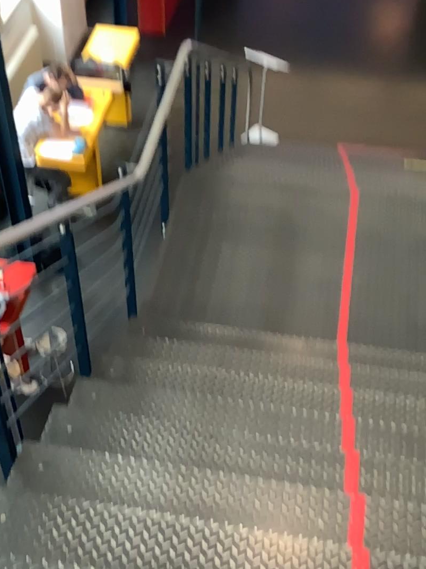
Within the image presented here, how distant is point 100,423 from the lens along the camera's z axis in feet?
10.4

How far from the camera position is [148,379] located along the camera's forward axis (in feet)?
12.3

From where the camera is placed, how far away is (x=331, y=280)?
16.3 feet

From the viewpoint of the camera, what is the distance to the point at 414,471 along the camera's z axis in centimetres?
306

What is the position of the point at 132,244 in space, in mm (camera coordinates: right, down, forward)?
(-458, -226, 4734)

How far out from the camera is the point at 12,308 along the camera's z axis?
9.10 feet

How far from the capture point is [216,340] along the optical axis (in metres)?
4.38

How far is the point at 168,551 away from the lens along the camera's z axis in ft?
7.82

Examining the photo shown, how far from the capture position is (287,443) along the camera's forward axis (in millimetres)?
3182

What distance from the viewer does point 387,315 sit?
478 centimetres

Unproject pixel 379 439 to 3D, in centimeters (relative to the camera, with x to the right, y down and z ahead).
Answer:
(67, 62, 334)
